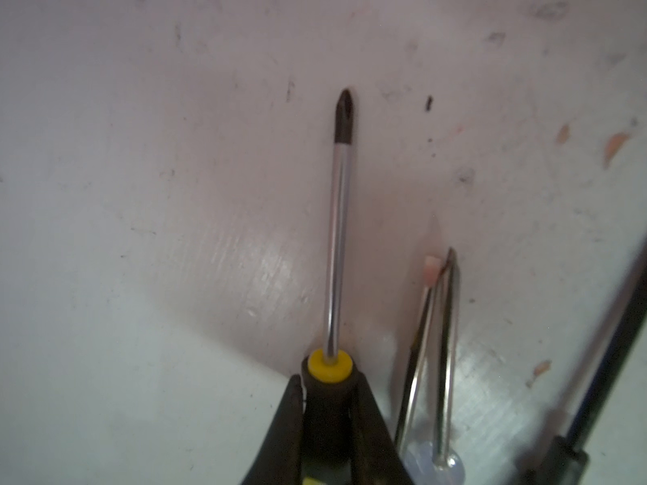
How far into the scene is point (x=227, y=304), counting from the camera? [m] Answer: 0.098 m.
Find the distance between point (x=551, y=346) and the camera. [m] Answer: 0.083 m.
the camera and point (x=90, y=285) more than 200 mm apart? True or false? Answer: False.
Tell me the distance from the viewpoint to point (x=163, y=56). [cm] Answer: 7.9 cm.
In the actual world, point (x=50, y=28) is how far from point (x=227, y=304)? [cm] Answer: 9.7 cm.
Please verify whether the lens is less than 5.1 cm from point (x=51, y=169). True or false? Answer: False.
